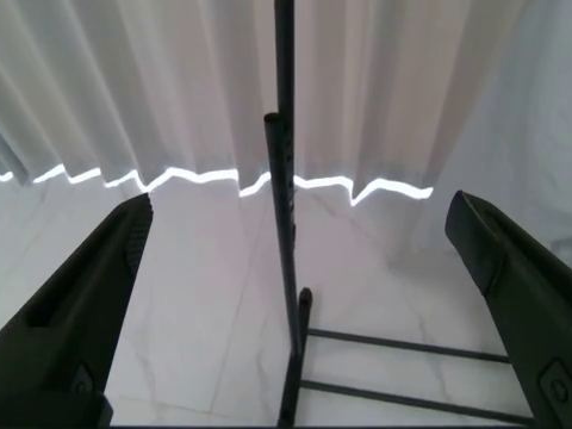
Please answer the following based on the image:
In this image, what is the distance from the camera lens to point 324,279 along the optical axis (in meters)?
1.164

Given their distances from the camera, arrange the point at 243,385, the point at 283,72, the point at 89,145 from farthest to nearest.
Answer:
the point at 89,145, the point at 243,385, the point at 283,72

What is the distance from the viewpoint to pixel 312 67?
3.582 feet

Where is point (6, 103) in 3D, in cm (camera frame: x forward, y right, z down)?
(127.4, -96.6, -38.6)

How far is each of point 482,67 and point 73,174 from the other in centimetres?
145.6

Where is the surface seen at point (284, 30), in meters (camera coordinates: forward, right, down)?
(0.409, -0.002, -0.196)

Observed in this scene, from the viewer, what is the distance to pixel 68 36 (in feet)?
3.573

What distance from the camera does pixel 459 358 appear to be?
3.248 ft

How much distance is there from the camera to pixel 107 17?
3.401ft

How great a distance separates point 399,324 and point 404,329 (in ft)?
0.056

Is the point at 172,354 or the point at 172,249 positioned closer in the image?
the point at 172,354

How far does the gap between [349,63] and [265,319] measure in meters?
0.756

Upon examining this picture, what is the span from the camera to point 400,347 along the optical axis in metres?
1.014

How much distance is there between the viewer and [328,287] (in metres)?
1.145

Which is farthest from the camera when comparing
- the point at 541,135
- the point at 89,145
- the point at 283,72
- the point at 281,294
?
the point at 89,145

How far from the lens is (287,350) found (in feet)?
3.337

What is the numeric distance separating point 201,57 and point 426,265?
0.908m

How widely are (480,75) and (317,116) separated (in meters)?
0.458

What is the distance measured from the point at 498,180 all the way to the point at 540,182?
6.4cm

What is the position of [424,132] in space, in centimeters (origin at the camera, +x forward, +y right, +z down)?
(120.8, 42.8, -25.2)

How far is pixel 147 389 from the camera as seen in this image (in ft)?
3.145

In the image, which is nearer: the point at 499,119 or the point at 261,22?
the point at 499,119

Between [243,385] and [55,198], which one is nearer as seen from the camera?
[243,385]
